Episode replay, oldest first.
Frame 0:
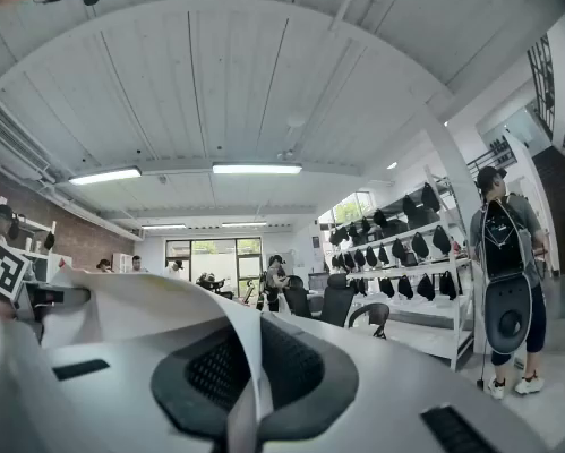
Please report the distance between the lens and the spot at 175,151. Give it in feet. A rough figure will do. 6 ft
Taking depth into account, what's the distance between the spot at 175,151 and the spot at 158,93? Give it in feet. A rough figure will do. 3 ft
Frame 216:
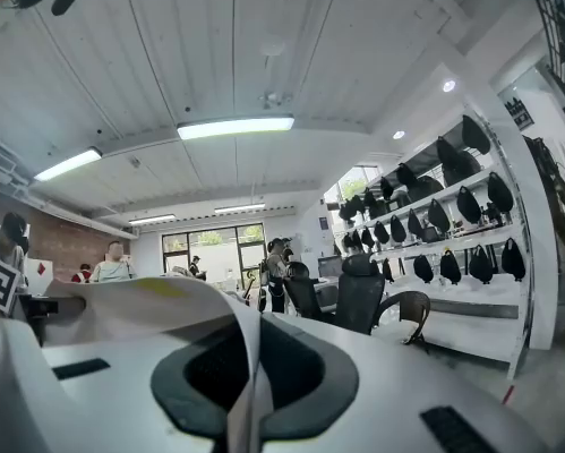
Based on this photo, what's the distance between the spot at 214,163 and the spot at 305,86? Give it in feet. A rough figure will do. 6 ft
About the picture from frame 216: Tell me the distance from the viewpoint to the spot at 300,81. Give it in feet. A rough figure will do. 5 ft
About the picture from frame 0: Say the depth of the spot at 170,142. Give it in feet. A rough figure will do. 6 ft
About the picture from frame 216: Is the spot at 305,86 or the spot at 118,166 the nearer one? The spot at 305,86
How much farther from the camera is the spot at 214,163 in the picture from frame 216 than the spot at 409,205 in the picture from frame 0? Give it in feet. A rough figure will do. 3 ft
